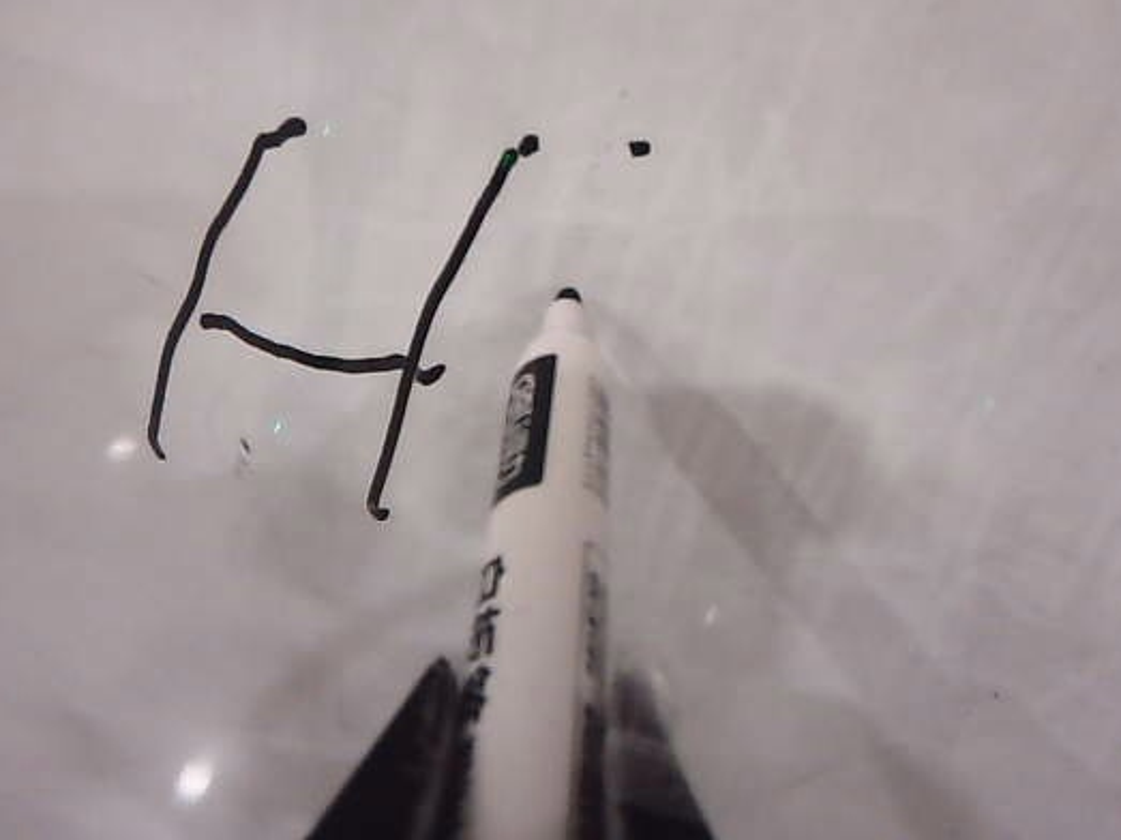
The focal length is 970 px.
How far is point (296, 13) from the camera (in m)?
0.17
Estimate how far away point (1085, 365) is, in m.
0.16
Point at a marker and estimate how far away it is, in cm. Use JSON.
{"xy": [530, 710], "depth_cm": 9.1}
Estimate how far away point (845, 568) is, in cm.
17.9
